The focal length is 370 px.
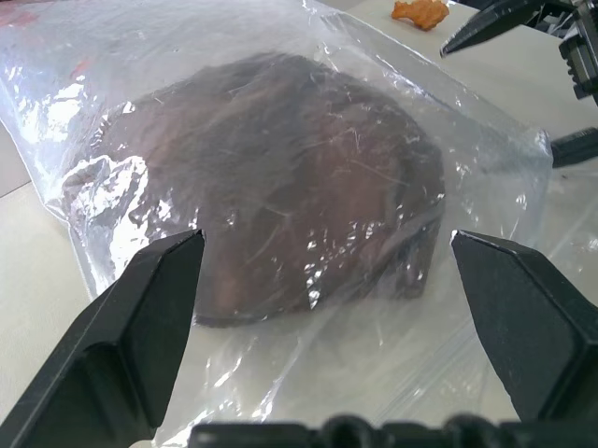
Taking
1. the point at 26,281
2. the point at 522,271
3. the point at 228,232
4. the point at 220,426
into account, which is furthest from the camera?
the point at 26,281

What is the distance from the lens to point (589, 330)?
0.059 m

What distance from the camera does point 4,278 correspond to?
175 mm

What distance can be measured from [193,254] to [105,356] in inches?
1.45

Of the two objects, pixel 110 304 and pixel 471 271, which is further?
pixel 471 271

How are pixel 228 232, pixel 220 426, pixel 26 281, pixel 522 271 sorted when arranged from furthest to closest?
pixel 26 281, pixel 228 232, pixel 522 271, pixel 220 426

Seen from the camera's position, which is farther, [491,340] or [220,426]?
[491,340]

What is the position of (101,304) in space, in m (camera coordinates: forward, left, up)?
(0.066, 0.036, -0.014)

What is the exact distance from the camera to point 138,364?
63 mm

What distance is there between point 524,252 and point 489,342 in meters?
0.022

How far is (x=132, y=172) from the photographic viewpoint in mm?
132

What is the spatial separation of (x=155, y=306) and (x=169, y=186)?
68 mm

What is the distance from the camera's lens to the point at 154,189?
0.128 metres

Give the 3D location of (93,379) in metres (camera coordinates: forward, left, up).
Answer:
(0.057, 0.032, -0.024)

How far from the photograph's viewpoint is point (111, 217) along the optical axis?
5.11 inches

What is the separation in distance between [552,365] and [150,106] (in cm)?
15.1

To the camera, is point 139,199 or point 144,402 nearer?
point 144,402

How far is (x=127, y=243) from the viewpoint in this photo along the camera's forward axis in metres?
0.125

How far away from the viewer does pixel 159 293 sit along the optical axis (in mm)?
71

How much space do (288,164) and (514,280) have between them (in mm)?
82

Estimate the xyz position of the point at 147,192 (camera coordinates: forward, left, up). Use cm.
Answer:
(12.8, 5.3, 1.1)

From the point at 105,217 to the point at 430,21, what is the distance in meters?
0.423

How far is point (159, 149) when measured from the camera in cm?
13.3
